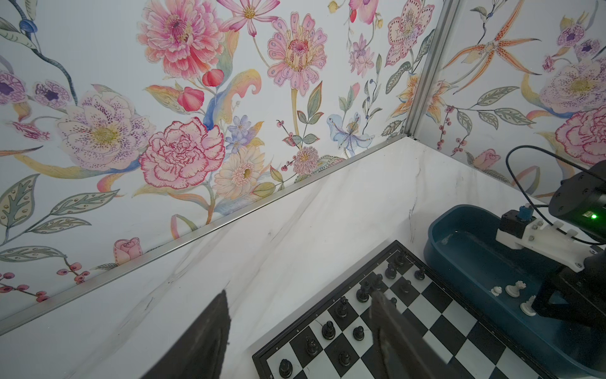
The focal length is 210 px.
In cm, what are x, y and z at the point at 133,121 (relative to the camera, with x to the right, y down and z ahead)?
(-27.0, -9.6, 34.5)

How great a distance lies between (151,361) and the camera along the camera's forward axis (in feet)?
1.017

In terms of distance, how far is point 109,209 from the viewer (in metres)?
0.386

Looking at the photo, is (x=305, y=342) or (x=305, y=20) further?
(x=305, y=20)

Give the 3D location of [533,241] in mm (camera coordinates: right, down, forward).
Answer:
(338, 77, 308)

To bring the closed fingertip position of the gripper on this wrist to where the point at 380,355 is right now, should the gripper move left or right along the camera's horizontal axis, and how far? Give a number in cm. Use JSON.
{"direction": "right", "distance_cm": 3.3}

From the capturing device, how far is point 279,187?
604 mm

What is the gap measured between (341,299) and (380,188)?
32.0 cm

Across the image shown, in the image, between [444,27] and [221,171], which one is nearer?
[221,171]

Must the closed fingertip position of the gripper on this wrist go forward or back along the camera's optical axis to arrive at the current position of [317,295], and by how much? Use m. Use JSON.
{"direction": "forward", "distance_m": 0.278}

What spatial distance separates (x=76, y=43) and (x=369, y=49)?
0.563 meters

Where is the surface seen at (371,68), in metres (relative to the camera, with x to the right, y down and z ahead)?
(0.195, -0.296, 0.584)

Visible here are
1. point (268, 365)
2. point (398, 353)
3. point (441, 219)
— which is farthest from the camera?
point (441, 219)

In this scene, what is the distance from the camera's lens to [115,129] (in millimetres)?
338

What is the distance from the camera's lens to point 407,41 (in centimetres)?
60.2

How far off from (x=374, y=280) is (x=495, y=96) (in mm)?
612

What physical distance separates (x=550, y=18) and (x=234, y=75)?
2.286 ft

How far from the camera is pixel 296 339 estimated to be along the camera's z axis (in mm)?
308

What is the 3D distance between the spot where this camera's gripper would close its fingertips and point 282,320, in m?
0.297

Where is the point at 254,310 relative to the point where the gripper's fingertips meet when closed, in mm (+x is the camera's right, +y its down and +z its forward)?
(-75, 147, 263)

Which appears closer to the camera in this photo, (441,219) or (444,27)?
(441,219)

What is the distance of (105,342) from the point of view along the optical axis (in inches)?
12.90

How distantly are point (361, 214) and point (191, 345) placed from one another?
0.476 meters

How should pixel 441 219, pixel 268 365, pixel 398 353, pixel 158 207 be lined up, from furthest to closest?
pixel 158 207 > pixel 441 219 > pixel 268 365 > pixel 398 353

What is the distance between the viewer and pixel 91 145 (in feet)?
1.080

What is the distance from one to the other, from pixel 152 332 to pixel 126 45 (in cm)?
40.4

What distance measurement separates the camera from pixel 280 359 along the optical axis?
0.293m
